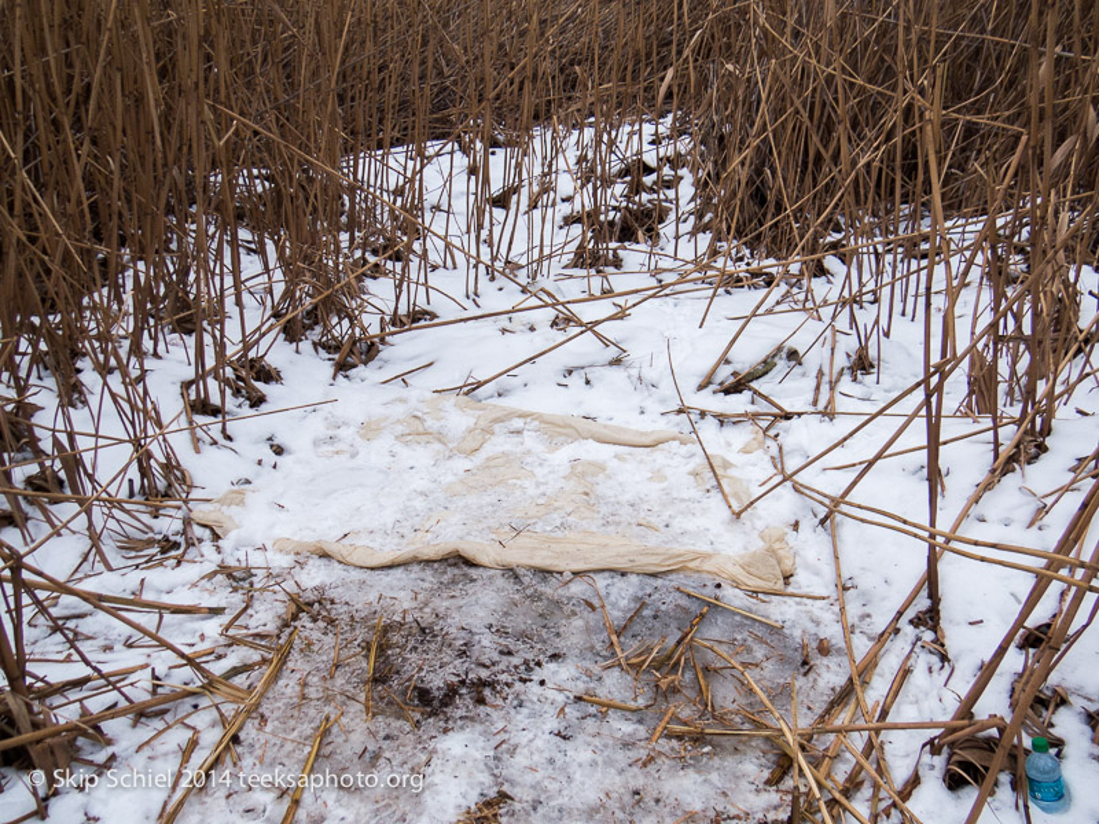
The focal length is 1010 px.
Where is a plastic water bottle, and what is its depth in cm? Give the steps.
Location: (1046, 779)
Edges: (1035, 739), (1054, 812)
Size in pixels = √((1054 - 1035)² + (812 - 739)²) = 75 px
True size ≈ 18.0 cm
Depth = focal length · true size / size in pixels = 1010 · 18.0 / 75 = 242.4 cm
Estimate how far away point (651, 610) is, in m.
3.285
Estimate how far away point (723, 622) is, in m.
3.231
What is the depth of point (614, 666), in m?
3.041
